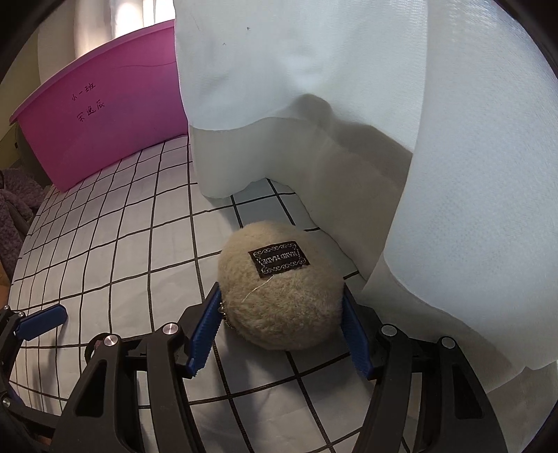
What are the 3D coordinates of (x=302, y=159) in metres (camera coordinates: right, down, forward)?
(0.018, -0.065, 0.172)

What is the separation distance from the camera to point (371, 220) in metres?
0.118

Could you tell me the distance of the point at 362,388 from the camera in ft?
0.320

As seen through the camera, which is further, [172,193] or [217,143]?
[172,193]

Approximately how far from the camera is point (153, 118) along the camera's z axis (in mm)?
232

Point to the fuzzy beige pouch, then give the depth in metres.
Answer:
(280, 289), 0.095 metres

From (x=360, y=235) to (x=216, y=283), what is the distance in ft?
0.299

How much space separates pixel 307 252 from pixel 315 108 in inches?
4.18

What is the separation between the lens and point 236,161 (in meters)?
0.164

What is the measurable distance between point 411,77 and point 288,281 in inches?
4.38

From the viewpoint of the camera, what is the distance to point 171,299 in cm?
13.1

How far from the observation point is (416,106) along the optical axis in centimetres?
6.7

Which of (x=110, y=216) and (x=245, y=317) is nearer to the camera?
(x=245, y=317)

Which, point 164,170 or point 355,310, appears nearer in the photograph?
point 355,310

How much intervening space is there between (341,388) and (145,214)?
8.45 inches

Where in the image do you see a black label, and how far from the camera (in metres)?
[279, 260], 0.104 metres

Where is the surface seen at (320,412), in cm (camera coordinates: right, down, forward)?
(2.2, 9.9, 9.0)

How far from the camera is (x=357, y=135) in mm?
110

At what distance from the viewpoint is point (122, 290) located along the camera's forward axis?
0.432 feet
